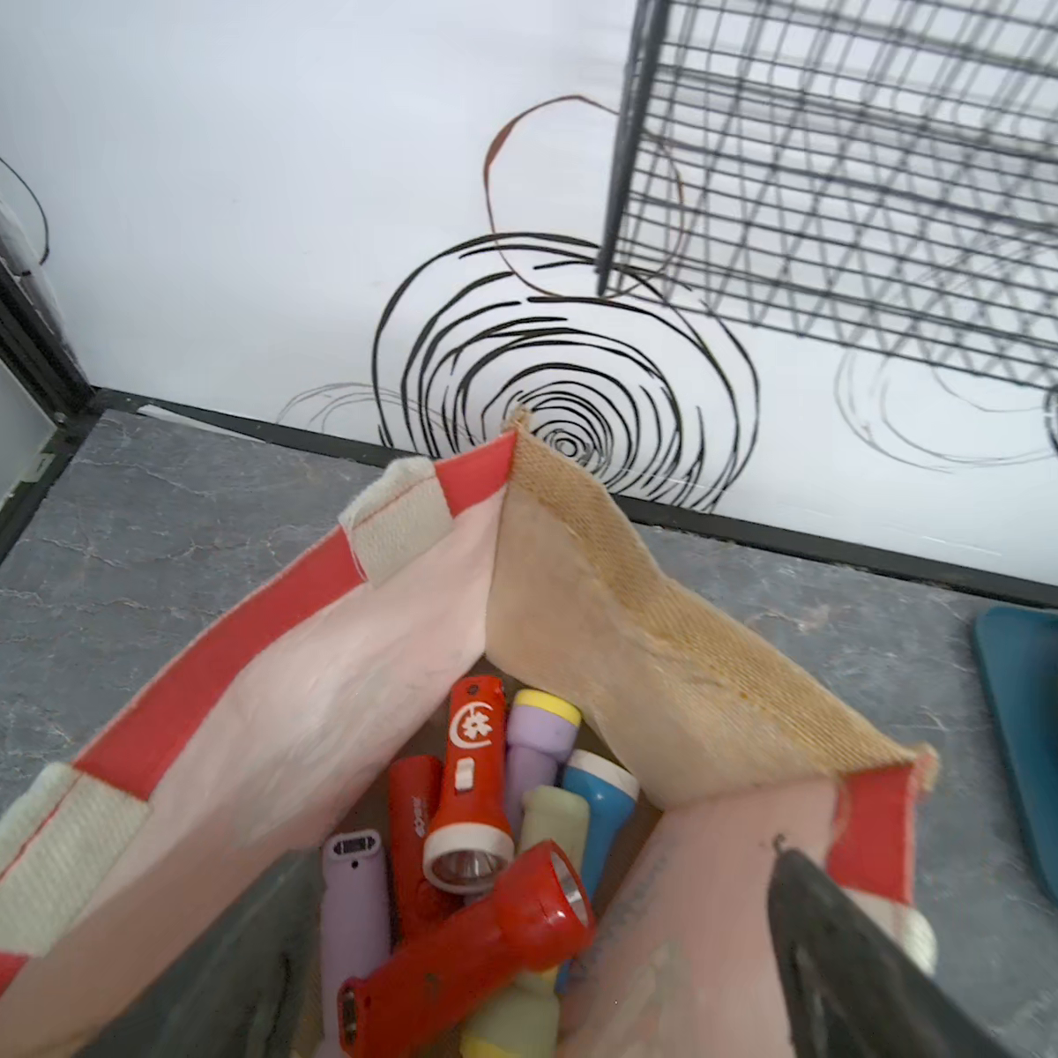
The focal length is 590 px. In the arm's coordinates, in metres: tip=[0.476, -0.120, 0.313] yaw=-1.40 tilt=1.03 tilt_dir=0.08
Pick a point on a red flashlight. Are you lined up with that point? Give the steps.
Red flashlight: at (529, 927)
Spot straight below the gripper: (477, 903)
Offset right in the picture ≈ 0.022 m
Offset up in the picture ≈ -0.009 m
Picture right, in the arm's axes = (cos(yaw), sin(yaw)) = (cos(-1.40), sin(-1.40)) = (0.170, -0.985)
Picture up, in the arm's axes = (-sin(yaw), cos(yaw)) = (0.985, 0.170)
Move = offset right * picture right + offset up * picture up = 0.022 * (0.170, -0.985) + (-0.009) * (0.985, 0.170) = (-0.005, -0.023) m
Goal = tip + move = (0.476, -0.120) + (-0.005, -0.023) = (0.471, -0.143) m
Length of the move = sqrt((-0.005)^2 + (-0.023)^2) = 0.024 m
Lined up (within 0.02 m)? 0.024 >= 0.02, so no
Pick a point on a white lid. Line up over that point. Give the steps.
White lid: at (582, 758)
Spot straight below the gripper: (477, 903)
Offset right in the picture ≈ 0.062 m
Offset up in the picture ≈ 0.073 m
Picture right, in the arm's axes = (cos(yaw), sin(yaw)) = (cos(-1.40), sin(-1.40)) = (0.170, -0.985)
Picture up, in the arm's axes = (-sin(yaw), cos(yaw)) = (0.985, 0.170)
Move = offset right * picture right + offset up * picture up = 0.062 * (0.170, -0.985) + 0.073 * (0.985, 0.170) = (0.082, -0.049) m
Goal = tip + move = (0.476, -0.120) + (0.082, -0.049) = (0.558, -0.169) m
Length of the move = sqrt(0.082^2 + (-0.049)^2) = 0.096 m
Lined up to begin with (within 0.02 m)? 0.096 >= 0.02, so no
